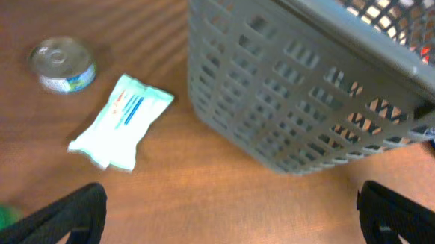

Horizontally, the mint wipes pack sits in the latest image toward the left.
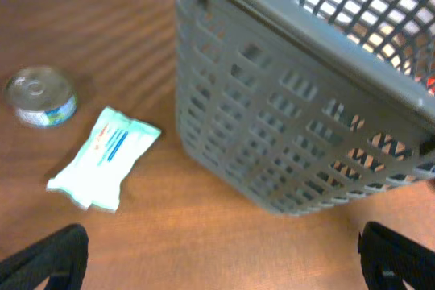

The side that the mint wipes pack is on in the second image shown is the left.
